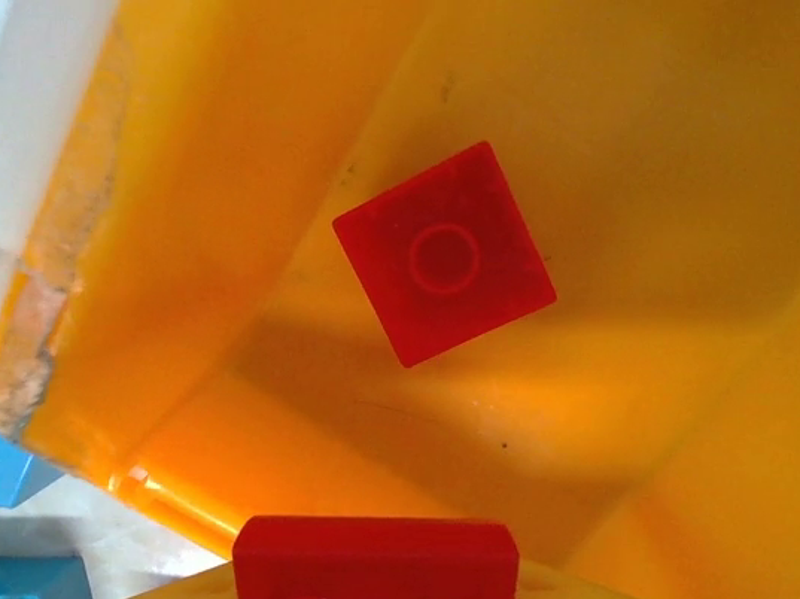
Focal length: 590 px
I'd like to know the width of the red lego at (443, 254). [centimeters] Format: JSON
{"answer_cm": 3.2}
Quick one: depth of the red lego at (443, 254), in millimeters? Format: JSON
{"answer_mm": 111}
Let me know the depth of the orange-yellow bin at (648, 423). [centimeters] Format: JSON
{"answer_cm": 13.4}
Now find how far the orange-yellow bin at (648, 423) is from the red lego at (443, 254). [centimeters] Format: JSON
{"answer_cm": 6.5}
